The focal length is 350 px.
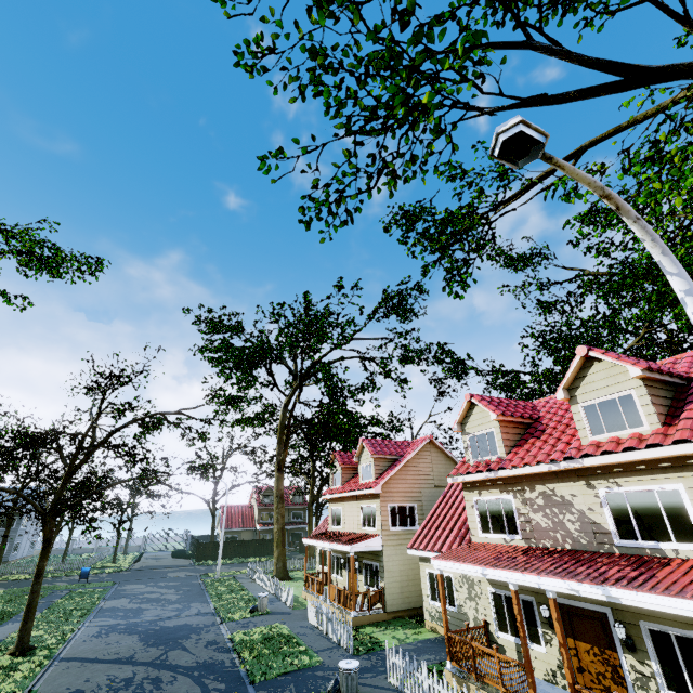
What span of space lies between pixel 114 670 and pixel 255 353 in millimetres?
26349

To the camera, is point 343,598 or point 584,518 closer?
point 584,518

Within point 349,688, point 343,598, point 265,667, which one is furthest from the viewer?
point 343,598

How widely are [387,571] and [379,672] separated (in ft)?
21.7

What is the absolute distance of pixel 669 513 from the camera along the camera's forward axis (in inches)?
331

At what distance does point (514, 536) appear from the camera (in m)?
12.0

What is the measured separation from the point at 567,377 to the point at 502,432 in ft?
11.3

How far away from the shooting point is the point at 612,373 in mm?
10000

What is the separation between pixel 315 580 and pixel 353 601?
5.62 metres

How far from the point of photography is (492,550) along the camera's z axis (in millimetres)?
11930

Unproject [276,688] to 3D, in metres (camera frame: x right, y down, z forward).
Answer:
(-2.34, 11.45, 11.62)

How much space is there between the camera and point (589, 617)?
9.62 metres

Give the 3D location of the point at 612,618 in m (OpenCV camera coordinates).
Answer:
(6.95, 7.12, 9.05)

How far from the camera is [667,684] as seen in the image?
7957 mm

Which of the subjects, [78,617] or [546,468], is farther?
[78,617]

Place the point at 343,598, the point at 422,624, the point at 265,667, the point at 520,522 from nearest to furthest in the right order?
the point at 520,522, the point at 265,667, the point at 422,624, the point at 343,598

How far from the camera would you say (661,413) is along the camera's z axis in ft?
29.6

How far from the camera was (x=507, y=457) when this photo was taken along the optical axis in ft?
41.4

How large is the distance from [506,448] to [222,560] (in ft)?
147

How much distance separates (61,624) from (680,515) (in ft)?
93.6

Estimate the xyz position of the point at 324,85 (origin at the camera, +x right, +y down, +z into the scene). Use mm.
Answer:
(-409, -4814, 6379)

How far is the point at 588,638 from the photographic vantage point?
956 cm

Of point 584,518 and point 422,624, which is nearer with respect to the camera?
point 584,518
